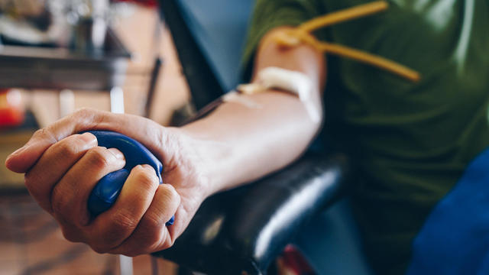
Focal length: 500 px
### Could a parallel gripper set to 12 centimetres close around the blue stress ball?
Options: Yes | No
Yes

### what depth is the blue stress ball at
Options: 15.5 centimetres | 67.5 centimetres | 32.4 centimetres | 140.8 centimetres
32.4 centimetres

